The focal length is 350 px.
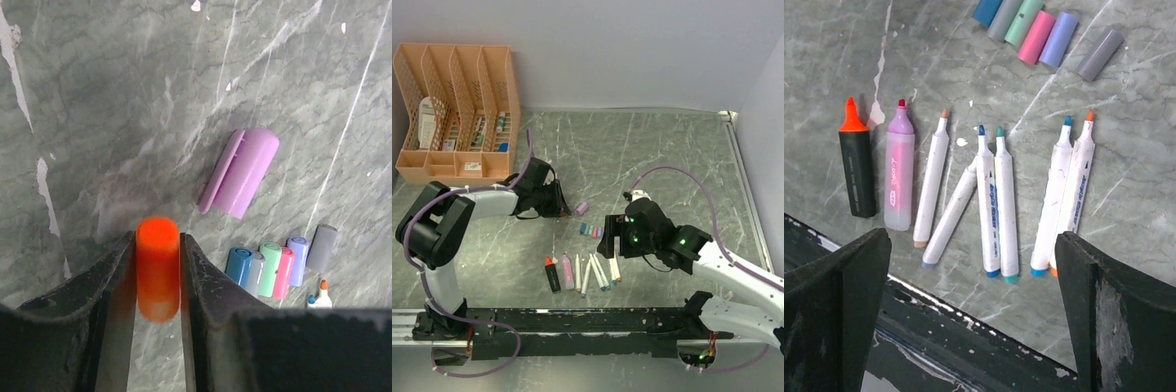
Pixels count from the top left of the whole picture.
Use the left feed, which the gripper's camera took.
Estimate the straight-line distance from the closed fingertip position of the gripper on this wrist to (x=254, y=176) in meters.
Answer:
0.048

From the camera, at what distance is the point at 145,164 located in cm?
14.2

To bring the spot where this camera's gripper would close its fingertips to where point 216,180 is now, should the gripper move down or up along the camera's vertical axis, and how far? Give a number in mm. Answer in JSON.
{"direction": "up", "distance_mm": 25}

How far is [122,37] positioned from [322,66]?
11.2cm

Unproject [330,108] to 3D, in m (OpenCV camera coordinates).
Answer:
(0.075, -0.049, 0.201)

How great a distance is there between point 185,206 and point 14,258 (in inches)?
2.93

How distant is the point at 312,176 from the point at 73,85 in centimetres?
15.0

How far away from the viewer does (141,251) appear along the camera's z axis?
0.426 feet

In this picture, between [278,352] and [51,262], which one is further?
[51,262]

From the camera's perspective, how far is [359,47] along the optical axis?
19.9 cm

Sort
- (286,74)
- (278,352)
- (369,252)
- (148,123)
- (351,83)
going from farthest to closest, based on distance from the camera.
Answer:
(369,252), (351,83), (286,74), (148,123), (278,352)

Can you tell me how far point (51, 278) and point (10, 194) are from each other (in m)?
0.038

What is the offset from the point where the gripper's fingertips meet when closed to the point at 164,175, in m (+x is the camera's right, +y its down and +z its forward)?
(0.002, -0.027, 0.001)

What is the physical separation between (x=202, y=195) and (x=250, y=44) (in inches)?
2.74

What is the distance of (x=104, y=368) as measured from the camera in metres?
0.083

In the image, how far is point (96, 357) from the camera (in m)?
0.074

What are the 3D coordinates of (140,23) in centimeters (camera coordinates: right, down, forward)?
(-2.0, -6.0, 12.2)

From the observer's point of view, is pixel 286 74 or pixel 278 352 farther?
pixel 286 74

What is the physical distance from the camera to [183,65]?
0.137 m

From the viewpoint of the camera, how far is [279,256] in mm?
202

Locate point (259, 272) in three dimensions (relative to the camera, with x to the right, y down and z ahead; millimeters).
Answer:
(35, 42, 196)

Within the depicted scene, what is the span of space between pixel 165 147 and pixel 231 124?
1.41 inches

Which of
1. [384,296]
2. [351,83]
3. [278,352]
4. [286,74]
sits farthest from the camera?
[384,296]

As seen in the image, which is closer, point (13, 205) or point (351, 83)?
point (13, 205)

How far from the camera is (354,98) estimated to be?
0.212m

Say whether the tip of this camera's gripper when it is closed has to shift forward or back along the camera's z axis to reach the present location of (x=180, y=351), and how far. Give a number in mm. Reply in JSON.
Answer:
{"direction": "forward", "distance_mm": 48}

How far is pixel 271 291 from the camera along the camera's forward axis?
0.209 metres
